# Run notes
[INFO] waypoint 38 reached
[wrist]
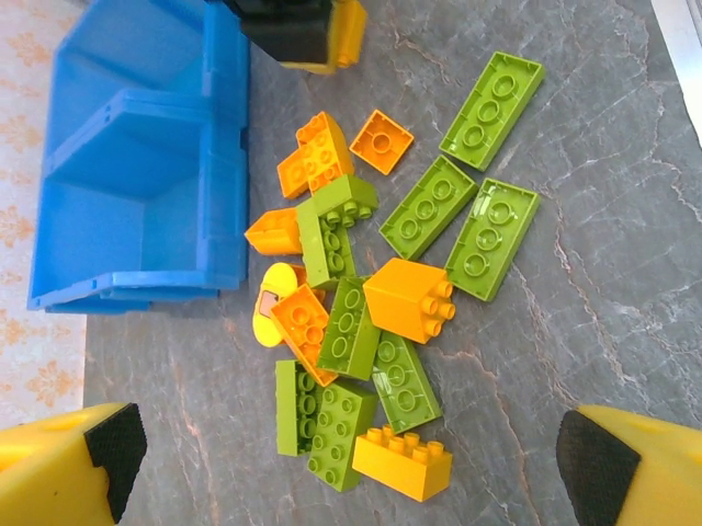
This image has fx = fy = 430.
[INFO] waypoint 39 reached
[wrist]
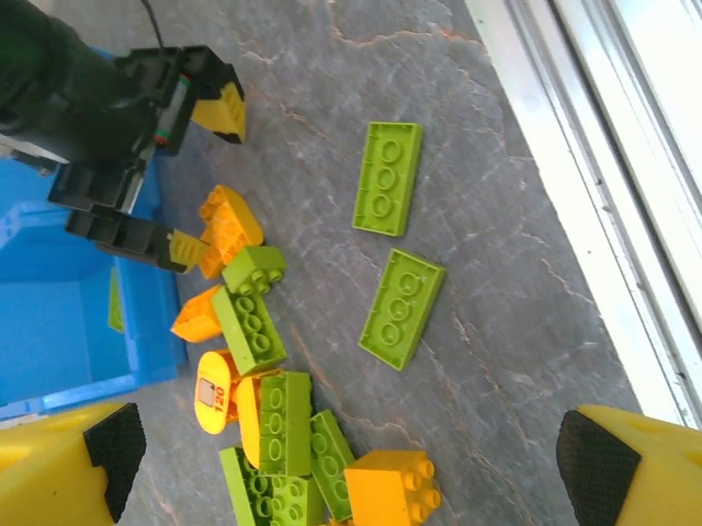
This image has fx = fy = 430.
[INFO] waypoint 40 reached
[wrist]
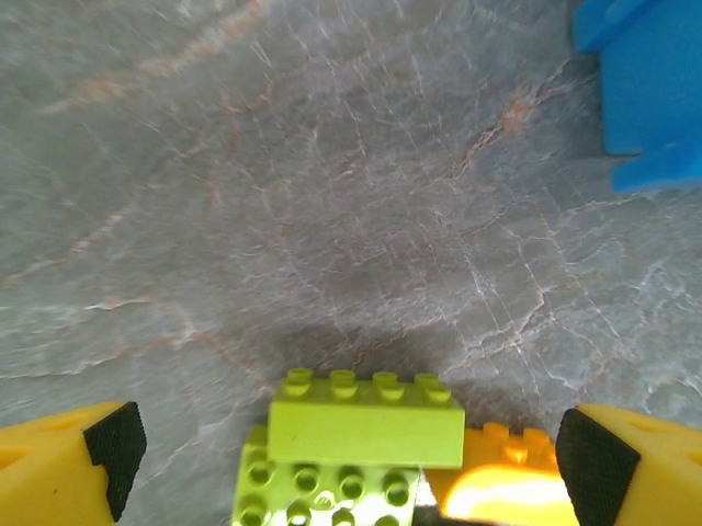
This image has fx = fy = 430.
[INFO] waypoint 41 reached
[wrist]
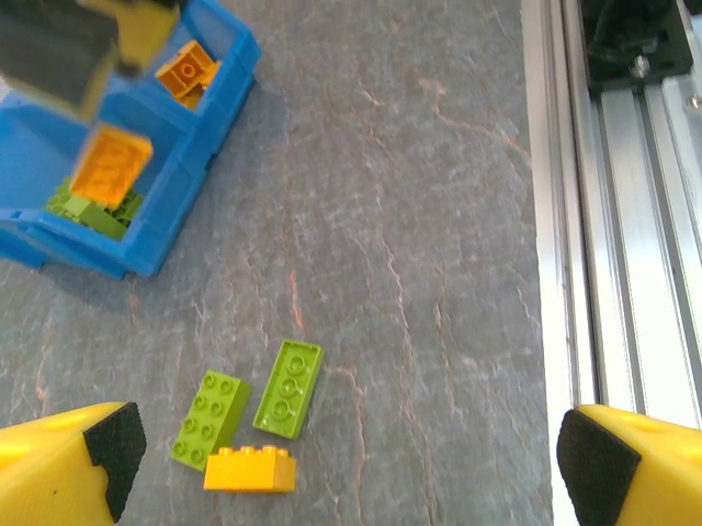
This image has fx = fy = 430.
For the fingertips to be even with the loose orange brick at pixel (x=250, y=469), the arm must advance 4 in.
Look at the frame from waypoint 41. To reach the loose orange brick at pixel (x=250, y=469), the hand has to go left.
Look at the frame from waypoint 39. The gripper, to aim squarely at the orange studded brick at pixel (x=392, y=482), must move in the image down.
